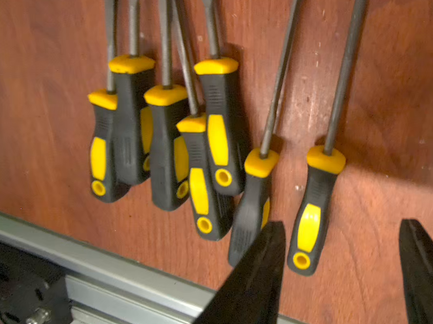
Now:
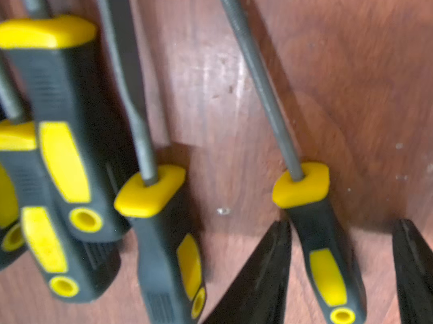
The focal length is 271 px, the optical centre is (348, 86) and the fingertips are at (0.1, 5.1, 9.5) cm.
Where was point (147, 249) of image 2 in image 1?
[251, 201]
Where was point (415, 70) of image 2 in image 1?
[428, 85]
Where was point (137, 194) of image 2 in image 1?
[256, 162]
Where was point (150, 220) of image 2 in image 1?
[260, 180]
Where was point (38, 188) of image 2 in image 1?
[201, 156]
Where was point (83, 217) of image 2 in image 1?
[222, 175]
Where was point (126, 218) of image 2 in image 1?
[246, 178]
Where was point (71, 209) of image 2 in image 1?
[217, 170]
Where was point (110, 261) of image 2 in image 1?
[229, 214]
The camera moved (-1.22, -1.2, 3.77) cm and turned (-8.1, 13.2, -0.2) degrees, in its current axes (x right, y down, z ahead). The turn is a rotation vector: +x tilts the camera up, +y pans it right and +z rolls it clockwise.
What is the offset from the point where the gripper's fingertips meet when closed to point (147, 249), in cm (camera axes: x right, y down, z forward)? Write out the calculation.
In image 1: (251, 201)
Lens distortion: small
Corrected for the turn = (251, 201) rotated by (8.1, -13.2, 0.2) degrees = (180, 168)
Disparity in y = 168 - 249 = -81 px
Pixels from centre = 168 - 86 = 82 px
Depth = (focal length × move down - pixels from centre × move ahead) / disparity = (271 × (-1.2) - 82 × 3.77) / (-81) = (-325.2 - 309.14) / (-81) = -634.34 / (-81) = 7.8 cm
Right of the camera ≈ -5.8 cm
Down from the camera ≈ 4.4 cm
From the fingertips = (right, down, depth) - fingertips = (-5.8, 4.4, 7.8) - (0.1, 5.1, 9.5) = (-5.9, -0.7, -1.7) cm
Between the fingers? no
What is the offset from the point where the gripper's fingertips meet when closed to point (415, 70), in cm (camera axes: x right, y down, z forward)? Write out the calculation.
In image 1: (428, 85)
Lens distortion: small
Corrected for the turn = (428, 85) rotated by (8.1, -13.2, 0.2) degrees = (364, 47)
Disparity in x = 364 - 415 = -51 px
Pixels from centre = 364 - 348 = 16 px
Depth = (focal length × move right - pixels from centre × move ahead) / disparity = (271 × (-1.22) - 16 × 3.77) / (-51) = (-330.62 - 60.32) / (-51) = -390.94 / (-51) = 7.7 cm
Right of the camera = (x - centre x) × depth / focal length = (415 - 348) × 7.7 / 271 = 1.9 cm
Down from the camera = (y - centre y) × depth / focal length = (70 - 86) × 7.7 / 271 = -0.5 cm
From the fingertips = (right, down, depth) - fingertips = (1.9, -0.5, 7.7) - (0.1, 5.1, 9.5) = (1.8, -5.6, -1.8) cm
Between the fingers? no
